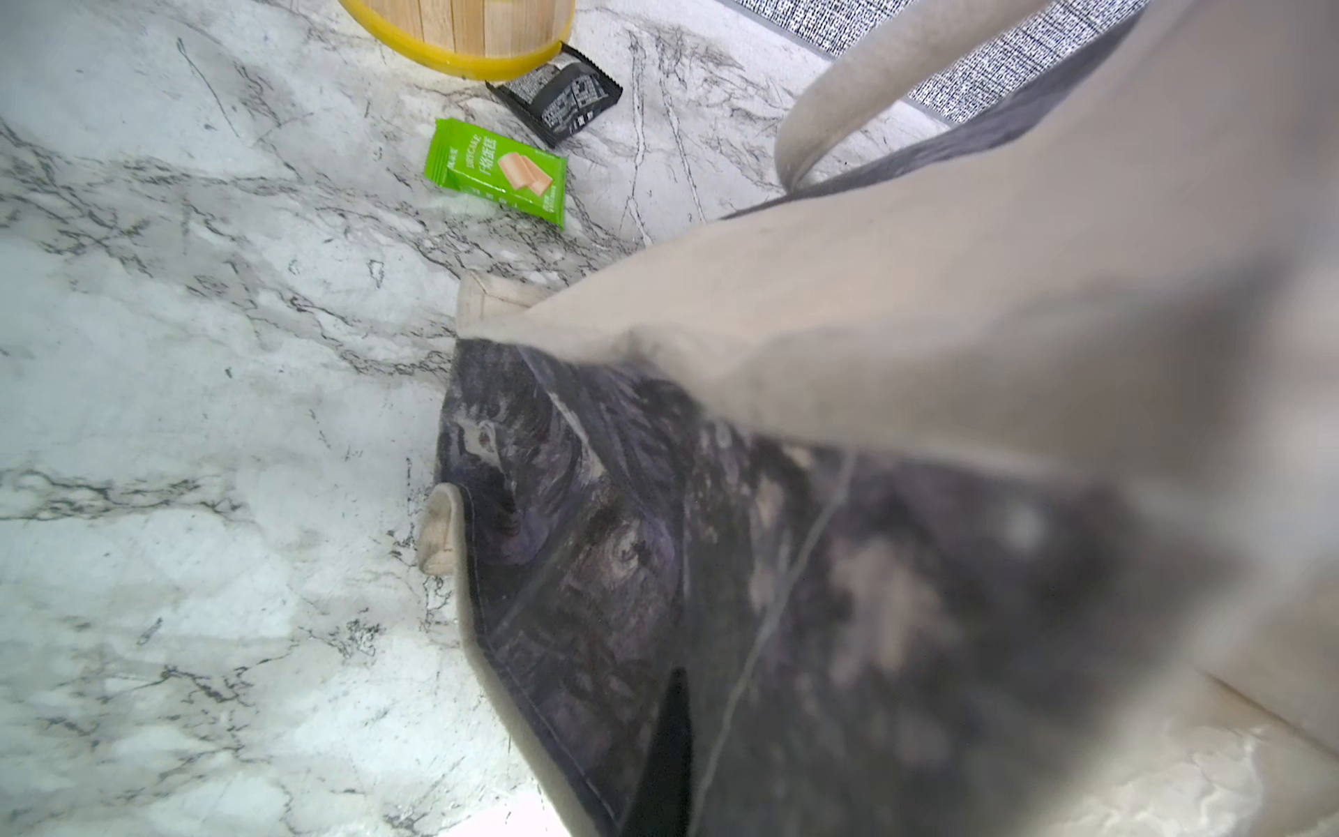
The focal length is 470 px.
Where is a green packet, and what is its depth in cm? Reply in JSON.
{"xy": [499, 174], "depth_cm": 29.0}
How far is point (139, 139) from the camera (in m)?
0.24
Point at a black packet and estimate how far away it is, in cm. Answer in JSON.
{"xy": [561, 102], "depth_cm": 31.3}
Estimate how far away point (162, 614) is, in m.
0.20
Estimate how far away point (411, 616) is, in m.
0.23
